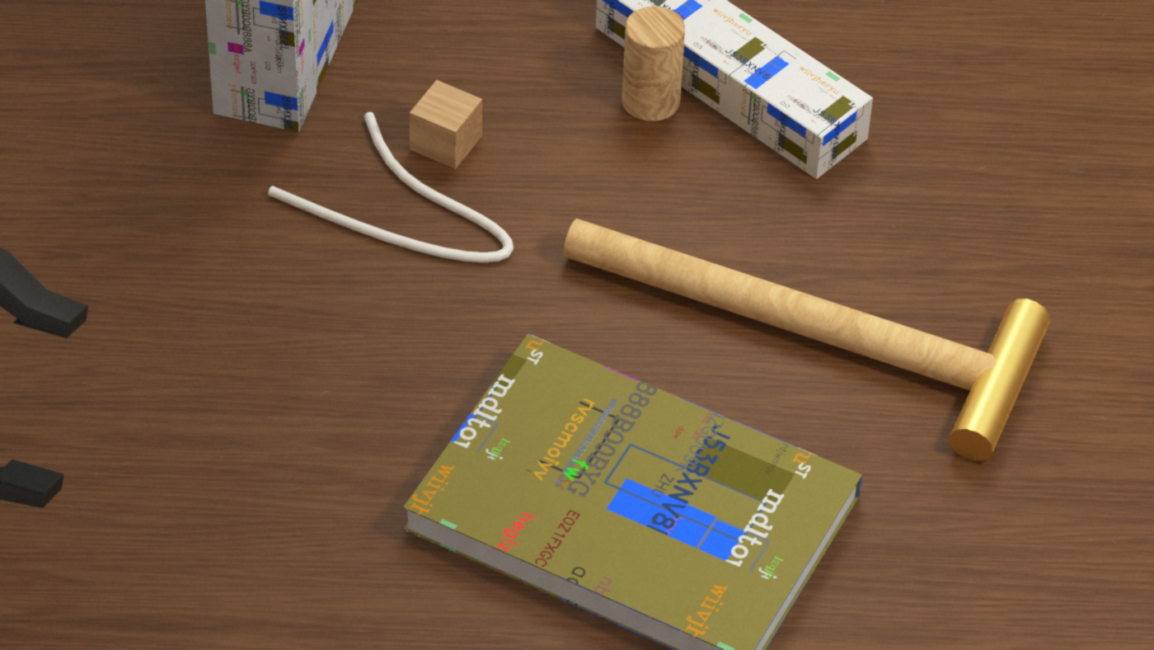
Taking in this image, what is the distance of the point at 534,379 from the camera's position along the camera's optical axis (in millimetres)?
2082

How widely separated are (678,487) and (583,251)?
0.627 ft

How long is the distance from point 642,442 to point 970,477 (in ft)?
0.636

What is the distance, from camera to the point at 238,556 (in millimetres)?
2018

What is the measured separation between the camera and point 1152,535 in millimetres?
2046

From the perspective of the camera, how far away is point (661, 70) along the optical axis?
7.274 ft

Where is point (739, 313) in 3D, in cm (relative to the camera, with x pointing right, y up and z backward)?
(9.8, 0.7, -213.6)

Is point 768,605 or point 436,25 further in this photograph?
point 436,25

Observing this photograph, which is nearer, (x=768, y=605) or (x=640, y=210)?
(x=768, y=605)

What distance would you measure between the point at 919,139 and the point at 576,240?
246 mm

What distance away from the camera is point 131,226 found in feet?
7.155

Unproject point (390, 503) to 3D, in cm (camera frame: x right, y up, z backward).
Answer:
(-10.8, -10.3, -204.6)

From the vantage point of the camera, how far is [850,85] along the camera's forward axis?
2.223 m

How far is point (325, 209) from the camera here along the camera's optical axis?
2186mm

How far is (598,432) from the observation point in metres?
2.057

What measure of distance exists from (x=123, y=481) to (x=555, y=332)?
277mm

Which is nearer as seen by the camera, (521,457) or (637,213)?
(521,457)
